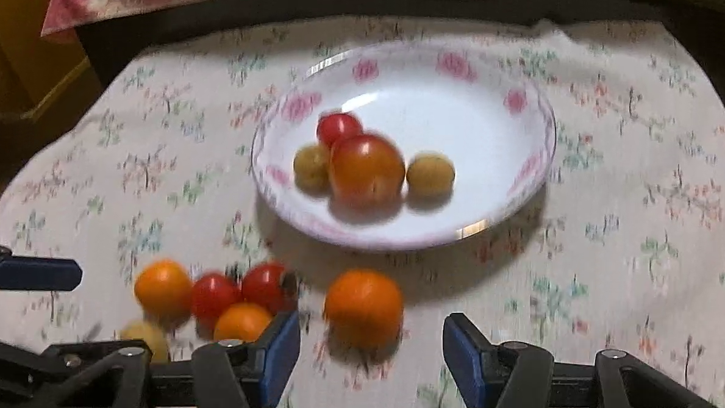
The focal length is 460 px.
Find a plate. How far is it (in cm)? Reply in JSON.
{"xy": [445, 100], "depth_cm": 30.8}
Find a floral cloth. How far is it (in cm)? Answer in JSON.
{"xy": [645, 249], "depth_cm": 21.7}
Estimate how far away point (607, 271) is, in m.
0.214
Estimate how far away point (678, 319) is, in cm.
19.0
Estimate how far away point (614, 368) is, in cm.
8.0
